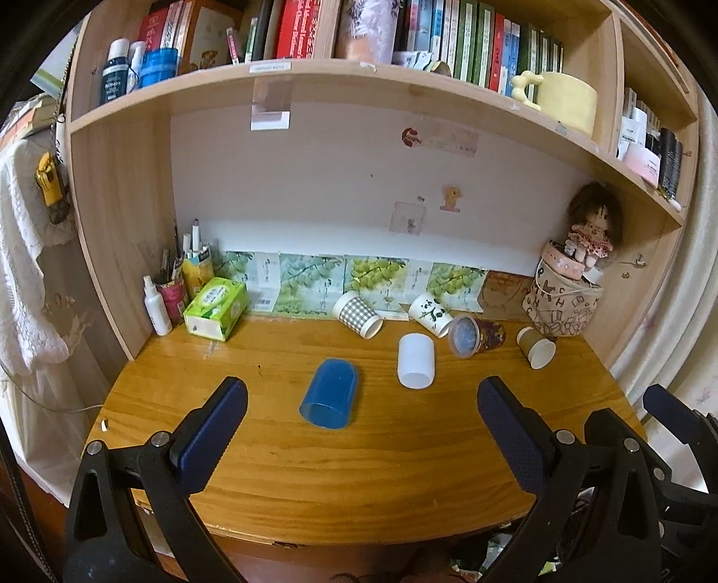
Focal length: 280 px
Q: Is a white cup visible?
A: Yep
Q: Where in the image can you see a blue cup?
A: (329, 393)
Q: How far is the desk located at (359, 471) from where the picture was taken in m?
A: 0.322 m
